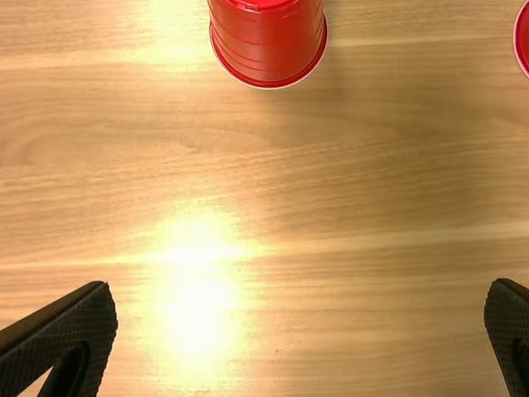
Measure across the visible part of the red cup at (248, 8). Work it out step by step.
Real size ≈ 6.9 cm
Opposite edges: (209, 12), (321, 1)
Size in pixels = √((321 − 209)² + (12 − 1)²) = 113 px
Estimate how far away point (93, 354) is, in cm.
7.3
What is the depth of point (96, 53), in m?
0.313
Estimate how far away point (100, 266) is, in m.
0.312
